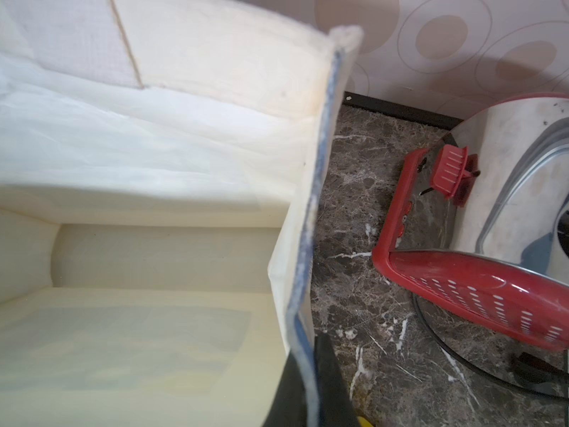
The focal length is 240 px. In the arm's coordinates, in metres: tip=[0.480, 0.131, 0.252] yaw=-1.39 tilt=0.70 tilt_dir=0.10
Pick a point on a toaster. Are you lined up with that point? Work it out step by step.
Toaster: pixel (506, 296)
Spot straight below the gripper: (300, 294)
Error right in the image ≈ 0.146 m
Error up in the image ≈ 0.013 m
Image right, in the arm's axes = (cos(yaw), sin(yaw)) = (cos(-1.39), sin(-1.39)) = (0.180, -0.984)
Image up, in the arm's axes = (-sin(yaw), cos(yaw)) = (0.984, 0.180)
Move = error right × image right + error up × image up = 0.146 × (0.180, -0.984) + 0.013 × (0.984, 0.180) = (0.039, -0.141) m
Target = tip + move = (0.480, 0.131) + (0.039, -0.141) = (0.519, -0.010) m
Distance to move = √(0.039² + (-0.141)²) = 0.146 m
Lined up (within 0.02 m)? 0.146 ≥ 0.02, so no
